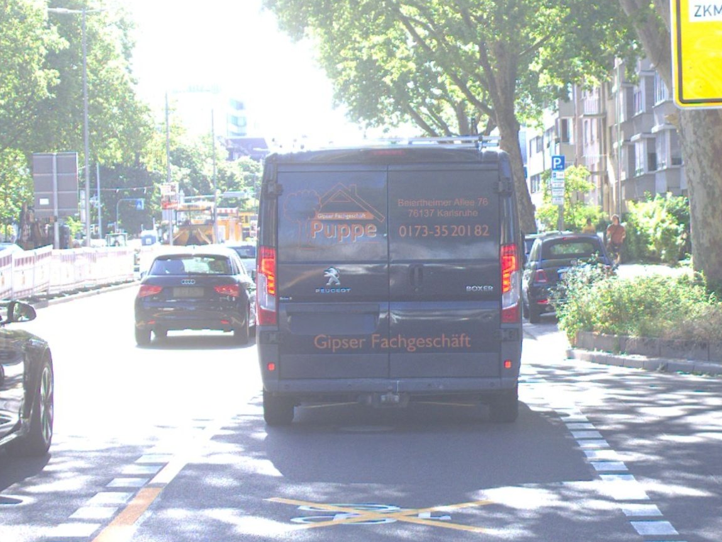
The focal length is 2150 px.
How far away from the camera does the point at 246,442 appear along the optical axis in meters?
15.8

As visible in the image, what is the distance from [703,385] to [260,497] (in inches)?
375

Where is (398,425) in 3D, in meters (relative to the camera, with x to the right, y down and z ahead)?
(0.29, 1.20, 16.97)

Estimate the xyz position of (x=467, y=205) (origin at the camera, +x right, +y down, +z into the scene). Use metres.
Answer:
(0.78, -0.47, 15.79)

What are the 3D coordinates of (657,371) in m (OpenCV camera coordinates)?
(3.30, 1.11, 23.95)

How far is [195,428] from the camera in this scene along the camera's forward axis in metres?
17.0

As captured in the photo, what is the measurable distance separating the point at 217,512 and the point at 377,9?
51.5 metres

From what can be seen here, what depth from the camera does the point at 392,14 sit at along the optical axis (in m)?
62.0

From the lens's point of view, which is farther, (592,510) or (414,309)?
(414,309)

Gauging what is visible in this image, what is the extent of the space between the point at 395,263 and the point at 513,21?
43.9 meters

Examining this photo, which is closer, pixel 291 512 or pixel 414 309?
pixel 291 512

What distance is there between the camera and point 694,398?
19357mm

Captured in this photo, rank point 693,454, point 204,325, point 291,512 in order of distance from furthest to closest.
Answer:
point 204,325
point 693,454
point 291,512

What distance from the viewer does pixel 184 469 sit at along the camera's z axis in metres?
13.9

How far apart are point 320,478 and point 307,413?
3.08m

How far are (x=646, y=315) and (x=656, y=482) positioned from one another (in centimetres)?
1405

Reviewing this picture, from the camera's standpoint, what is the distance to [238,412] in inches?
721

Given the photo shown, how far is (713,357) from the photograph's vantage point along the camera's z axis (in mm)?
24001

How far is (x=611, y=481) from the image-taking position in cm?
1324

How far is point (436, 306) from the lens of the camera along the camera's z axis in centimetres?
1581

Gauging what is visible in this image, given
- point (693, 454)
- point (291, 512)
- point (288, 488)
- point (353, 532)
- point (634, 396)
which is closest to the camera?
point (353, 532)

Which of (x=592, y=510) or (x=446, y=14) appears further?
(x=446, y=14)

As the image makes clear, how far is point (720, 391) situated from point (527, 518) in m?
8.92
